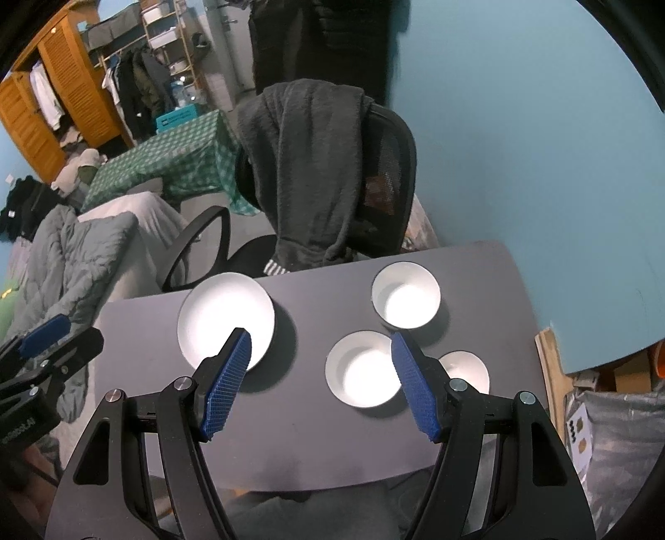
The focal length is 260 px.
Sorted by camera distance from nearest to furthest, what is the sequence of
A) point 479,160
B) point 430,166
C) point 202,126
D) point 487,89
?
point 487,89, point 479,160, point 430,166, point 202,126

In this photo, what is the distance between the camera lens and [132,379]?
0.364 m

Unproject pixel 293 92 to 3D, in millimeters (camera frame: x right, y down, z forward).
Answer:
(-53, -333, 394)

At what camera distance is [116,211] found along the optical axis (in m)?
0.885

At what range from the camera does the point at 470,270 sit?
0.424 metres

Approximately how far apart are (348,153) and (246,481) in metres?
0.590

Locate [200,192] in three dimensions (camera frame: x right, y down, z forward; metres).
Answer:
(-0.770, -0.490, 1.441)

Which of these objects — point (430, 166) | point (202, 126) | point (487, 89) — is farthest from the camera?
point (202, 126)

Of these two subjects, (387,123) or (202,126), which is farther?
(202,126)

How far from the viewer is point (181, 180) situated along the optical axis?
1.329m

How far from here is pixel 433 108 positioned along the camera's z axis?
56.4cm

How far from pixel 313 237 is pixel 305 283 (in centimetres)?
22.0

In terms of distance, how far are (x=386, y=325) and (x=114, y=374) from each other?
54.4 cm

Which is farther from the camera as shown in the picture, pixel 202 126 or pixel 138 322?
pixel 202 126

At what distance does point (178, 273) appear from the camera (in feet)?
3.764

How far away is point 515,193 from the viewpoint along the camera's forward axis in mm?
377

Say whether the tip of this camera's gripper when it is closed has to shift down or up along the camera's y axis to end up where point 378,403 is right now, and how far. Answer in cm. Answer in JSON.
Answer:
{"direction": "down", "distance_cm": 13.7}

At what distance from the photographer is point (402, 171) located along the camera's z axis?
1.323 ft

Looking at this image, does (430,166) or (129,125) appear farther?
(129,125)

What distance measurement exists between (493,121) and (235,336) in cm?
56.5

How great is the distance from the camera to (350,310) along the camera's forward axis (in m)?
0.410

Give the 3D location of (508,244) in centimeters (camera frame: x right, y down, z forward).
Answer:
(39.3, -5.5, 43.6)

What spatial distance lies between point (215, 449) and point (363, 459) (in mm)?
233

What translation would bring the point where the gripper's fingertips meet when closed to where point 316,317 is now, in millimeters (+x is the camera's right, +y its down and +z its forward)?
(-9, 41, 279)

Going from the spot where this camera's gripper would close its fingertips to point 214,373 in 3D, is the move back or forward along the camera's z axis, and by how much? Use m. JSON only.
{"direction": "back", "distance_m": 0.050}

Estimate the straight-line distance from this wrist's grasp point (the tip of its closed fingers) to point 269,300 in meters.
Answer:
0.259

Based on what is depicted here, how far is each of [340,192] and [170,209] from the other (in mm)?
1064
